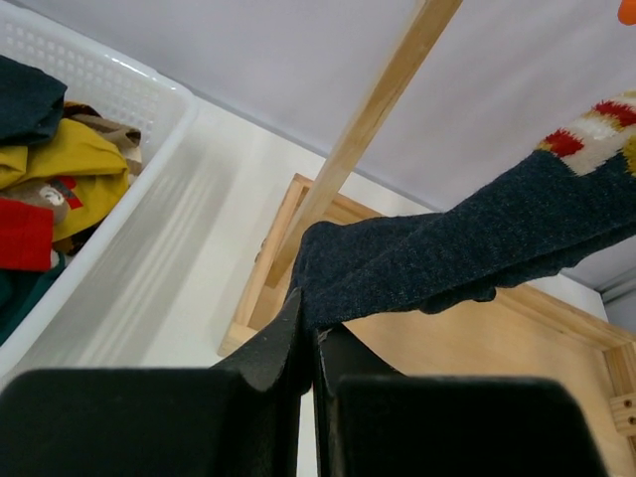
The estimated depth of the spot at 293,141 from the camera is 63.6 cm.
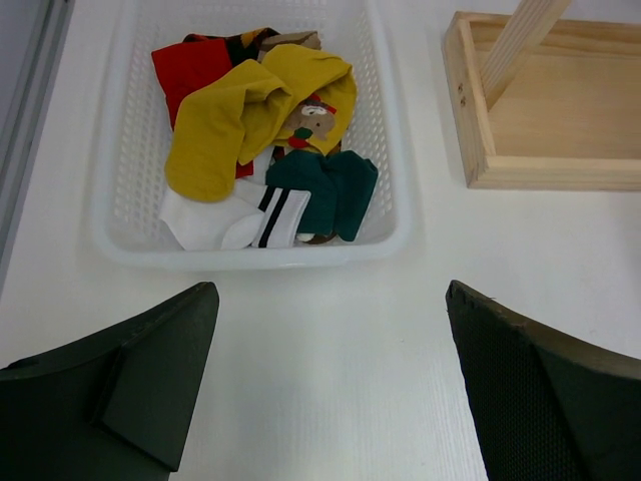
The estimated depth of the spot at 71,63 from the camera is 48.5 cm.
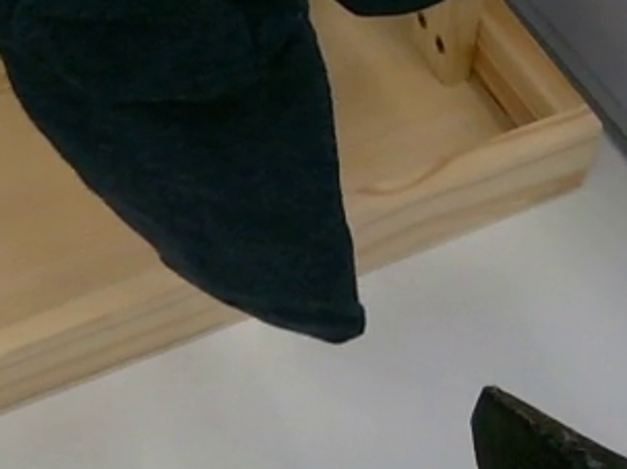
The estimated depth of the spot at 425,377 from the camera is 39.7 cm.
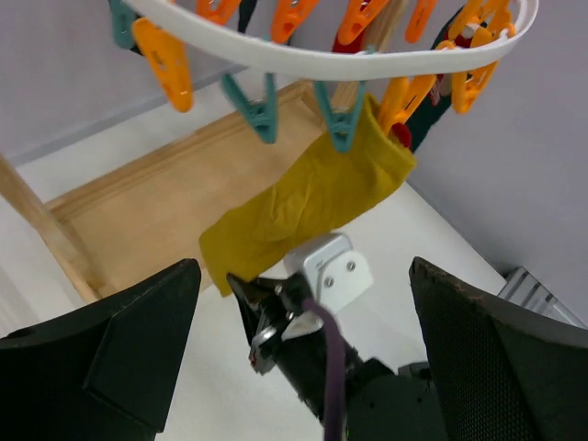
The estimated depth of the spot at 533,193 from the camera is 61.3 cm.
